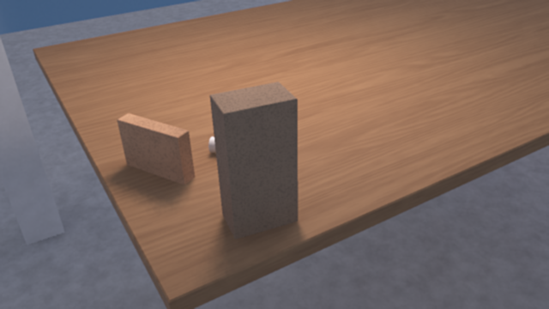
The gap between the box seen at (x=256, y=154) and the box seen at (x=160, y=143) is 9.6 cm.
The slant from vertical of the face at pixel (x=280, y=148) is 0 degrees.
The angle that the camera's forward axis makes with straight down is 58 degrees.
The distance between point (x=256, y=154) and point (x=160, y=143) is 20.4 cm.
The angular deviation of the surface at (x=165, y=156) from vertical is 0 degrees.
